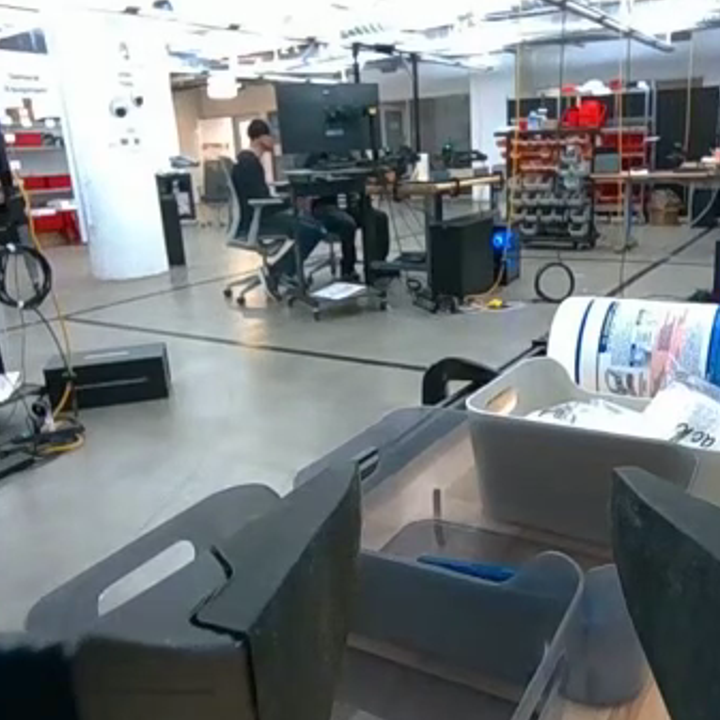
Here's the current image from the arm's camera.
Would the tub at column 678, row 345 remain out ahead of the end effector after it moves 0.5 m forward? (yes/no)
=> no
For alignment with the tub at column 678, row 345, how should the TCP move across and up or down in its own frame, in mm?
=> right: 150, down: 77
